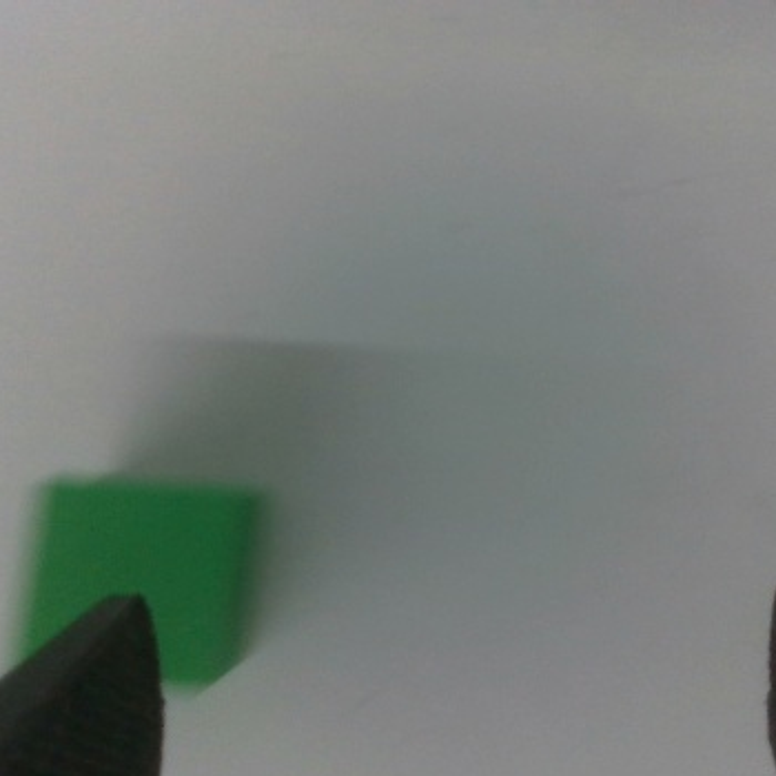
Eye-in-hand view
If the gripper stays perfectly still, does the green cube at [149, 539] have to move to the right to line up with it?
Answer: Yes
After the gripper moves 80 millimetres in its pointing direction, are the fingertips short of the point level with the green cube at [149, 539]?
Answer: Yes
